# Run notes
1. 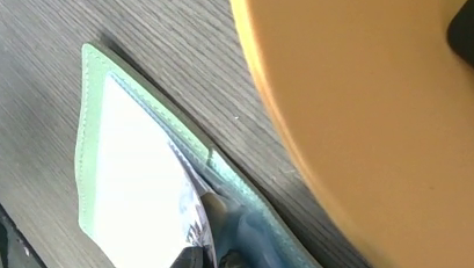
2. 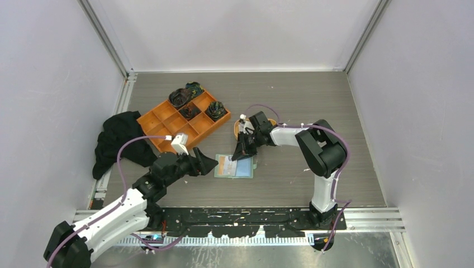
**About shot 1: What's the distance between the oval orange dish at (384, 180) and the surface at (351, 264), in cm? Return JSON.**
{"value_cm": 6.8}

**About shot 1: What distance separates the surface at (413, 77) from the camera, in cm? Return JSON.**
{"value_cm": 6.5}

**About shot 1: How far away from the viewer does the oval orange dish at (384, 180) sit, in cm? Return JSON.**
{"value_cm": 5.5}

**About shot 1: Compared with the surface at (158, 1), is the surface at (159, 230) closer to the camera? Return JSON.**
{"value": false}

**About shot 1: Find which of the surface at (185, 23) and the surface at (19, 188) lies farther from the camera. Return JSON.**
{"value": "surface at (19, 188)"}

